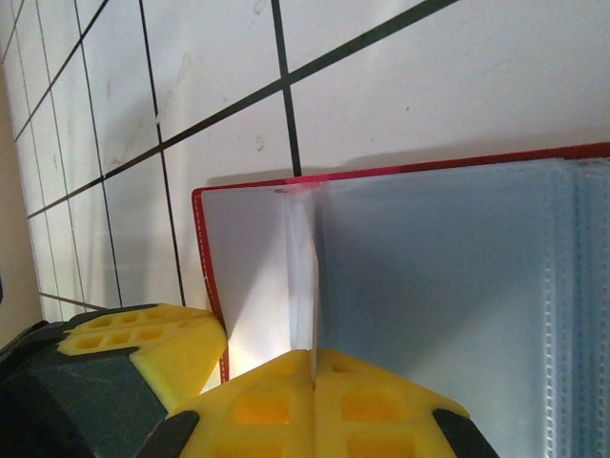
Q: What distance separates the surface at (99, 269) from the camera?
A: About 300 mm.
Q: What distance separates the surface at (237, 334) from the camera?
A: About 163 mm.
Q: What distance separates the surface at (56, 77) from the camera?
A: About 320 mm.
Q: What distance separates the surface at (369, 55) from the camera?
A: About 105 mm.
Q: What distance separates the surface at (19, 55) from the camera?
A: About 406 mm.
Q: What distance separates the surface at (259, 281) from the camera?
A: About 147 mm.
